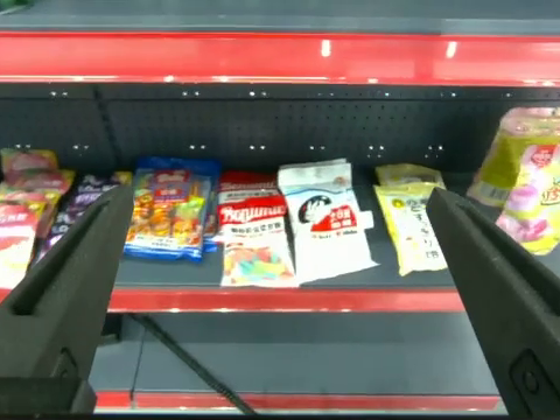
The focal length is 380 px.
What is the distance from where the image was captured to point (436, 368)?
95.8cm

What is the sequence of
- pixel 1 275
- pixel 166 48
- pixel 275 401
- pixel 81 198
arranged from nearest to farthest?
pixel 166 48
pixel 1 275
pixel 81 198
pixel 275 401

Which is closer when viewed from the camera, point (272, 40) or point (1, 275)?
point (272, 40)

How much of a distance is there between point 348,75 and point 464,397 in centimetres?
89.5

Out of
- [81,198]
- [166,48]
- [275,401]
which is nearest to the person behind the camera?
[166,48]

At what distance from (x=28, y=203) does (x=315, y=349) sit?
2.351 feet

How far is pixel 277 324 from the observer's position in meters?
0.989

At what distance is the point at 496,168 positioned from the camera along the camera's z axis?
728 mm

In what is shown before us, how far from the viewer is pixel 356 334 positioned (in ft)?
3.259

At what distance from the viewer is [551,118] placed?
26.85 inches

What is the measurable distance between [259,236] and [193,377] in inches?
17.78

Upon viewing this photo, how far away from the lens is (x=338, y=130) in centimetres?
76.0

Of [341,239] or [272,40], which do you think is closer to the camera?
[272,40]

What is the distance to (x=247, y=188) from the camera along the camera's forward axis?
74.1cm

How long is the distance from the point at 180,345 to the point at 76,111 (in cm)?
58.6

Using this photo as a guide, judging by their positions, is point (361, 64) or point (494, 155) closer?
point (361, 64)

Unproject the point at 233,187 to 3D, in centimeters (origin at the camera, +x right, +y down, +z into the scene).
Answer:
(-9.3, -4.4, 75.2)

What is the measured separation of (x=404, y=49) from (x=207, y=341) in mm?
821

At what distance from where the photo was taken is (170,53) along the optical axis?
316 mm

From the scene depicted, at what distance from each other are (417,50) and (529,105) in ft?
1.806

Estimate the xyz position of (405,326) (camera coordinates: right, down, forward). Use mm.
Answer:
(324, 304, 1020)

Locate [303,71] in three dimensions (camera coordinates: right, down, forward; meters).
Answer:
(0.019, -0.116, 0.327)

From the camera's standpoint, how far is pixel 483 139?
2.614 feet
